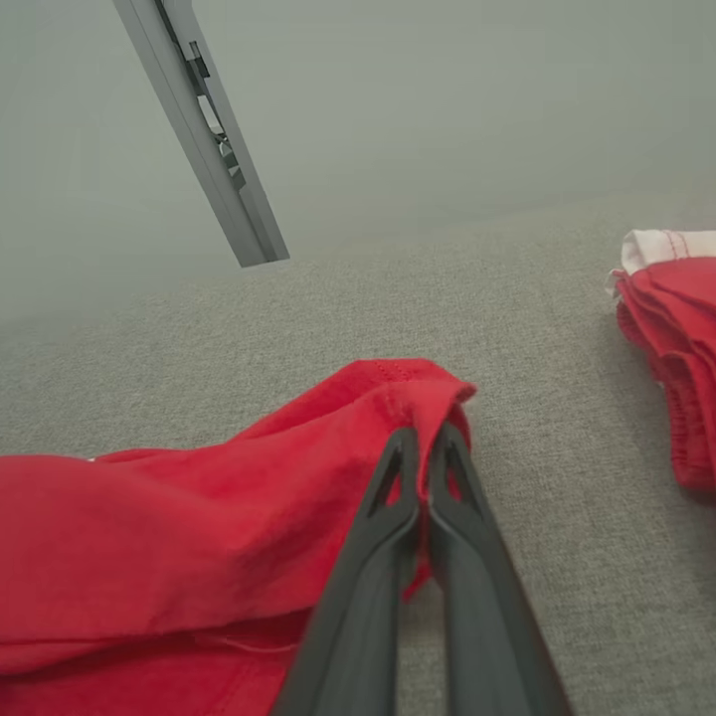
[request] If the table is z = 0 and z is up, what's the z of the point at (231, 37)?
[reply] 131 mm
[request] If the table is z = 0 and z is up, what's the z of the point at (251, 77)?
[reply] 92 mm
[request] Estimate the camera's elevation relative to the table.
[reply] 134 mm
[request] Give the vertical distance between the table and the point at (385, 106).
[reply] 34 mm
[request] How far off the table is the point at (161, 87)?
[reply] 104 mm
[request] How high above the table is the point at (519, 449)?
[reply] 0 mm
